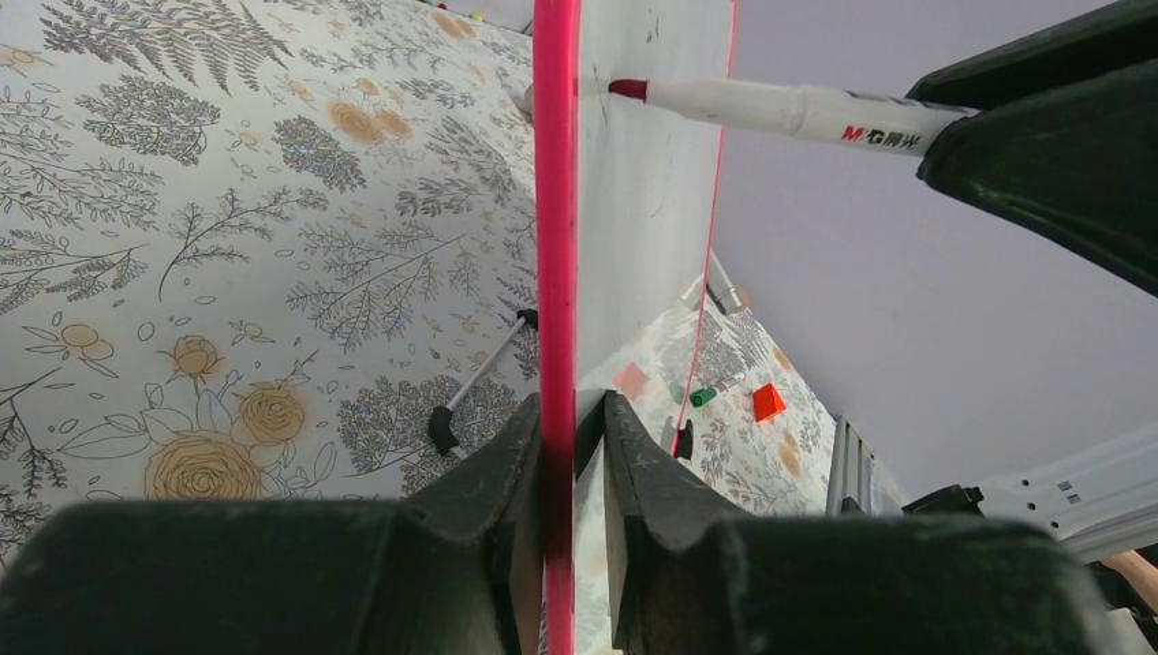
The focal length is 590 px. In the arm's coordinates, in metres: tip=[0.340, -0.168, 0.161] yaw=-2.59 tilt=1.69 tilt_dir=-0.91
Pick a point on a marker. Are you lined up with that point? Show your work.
Marker: pixel (882, 123)
Spot straight below the gripper: (573, 407)
Error right in the picture ≈ -0.002 m
Error up in the picture ≈ 0.007 m
Picture right, in the arm's axes = (cos(yaw), sin(yaw)) = (cos(-2.59), sin(-2.59)) = (-0.852, -0.524)
Picture up, in the arm's axes = (-sin(yaw), cos(yaw)) = (0.524, -0.852)
Move = error right × picture right + error up × picture up = -0.002 × (-0.852, -0.524) + 0.007 × (0.524, -0.852) = (0.005, -0.005) m
Goal = tip + move = (0.340, -0.168) + (0.005, -0.005) = (0.345, -0.173) m
Length of the move = √(0.005² + (-0.005)²) = 0.007 m
Lined up (within 0.02 m)? 0.007 < 0.02, so yes
